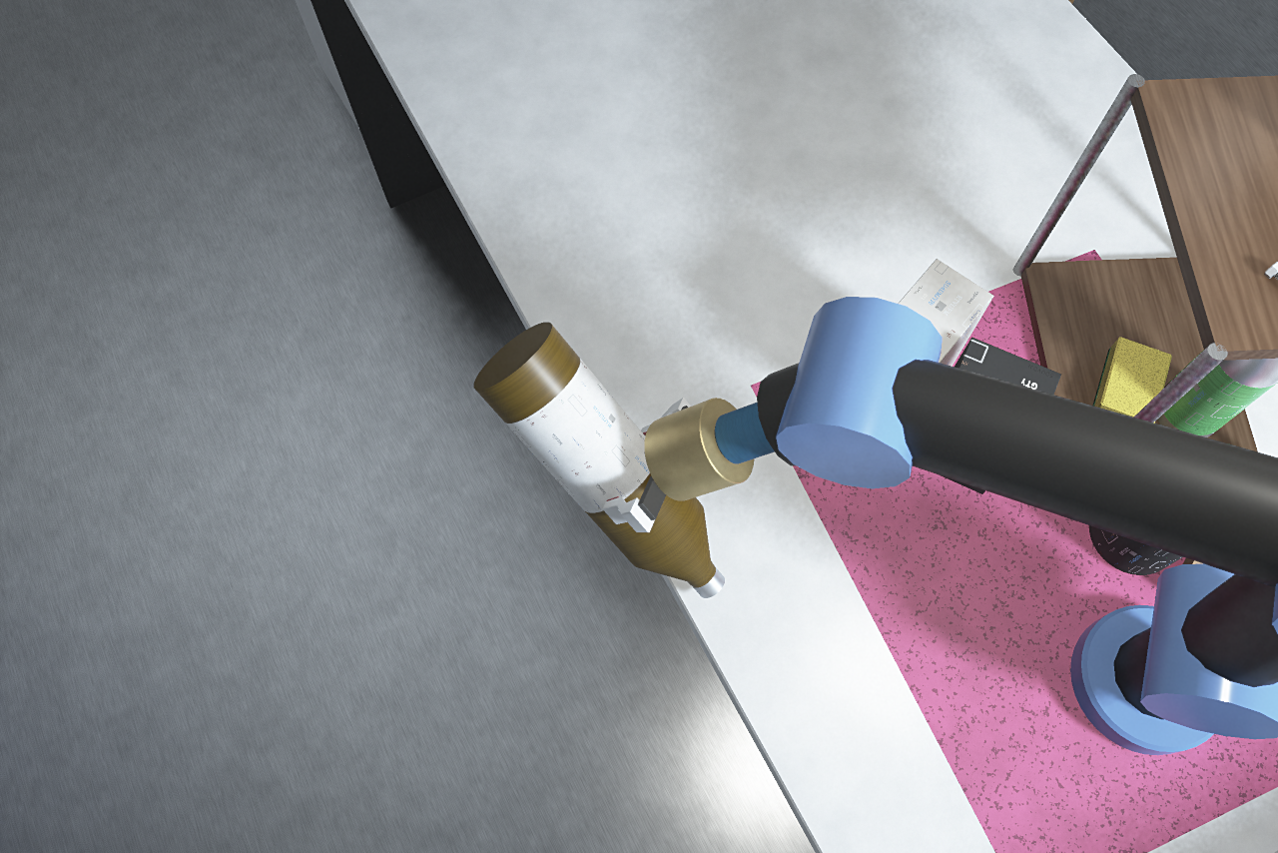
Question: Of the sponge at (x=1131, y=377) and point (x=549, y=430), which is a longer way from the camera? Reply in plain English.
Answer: The sponge at (x=1131, y=377), by depth.

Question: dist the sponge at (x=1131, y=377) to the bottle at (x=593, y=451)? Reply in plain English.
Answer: Roughly 23.2 inches.

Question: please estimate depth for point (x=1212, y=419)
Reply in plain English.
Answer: Somewhere near 40.5 inches.

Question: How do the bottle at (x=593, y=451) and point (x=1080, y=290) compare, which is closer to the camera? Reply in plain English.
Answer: The bottle at (x=593, y=451) is nearer.

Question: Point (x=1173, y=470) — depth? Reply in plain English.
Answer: Depth: 26.0 inches.

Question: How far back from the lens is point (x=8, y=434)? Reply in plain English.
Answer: About 82.1 inches.

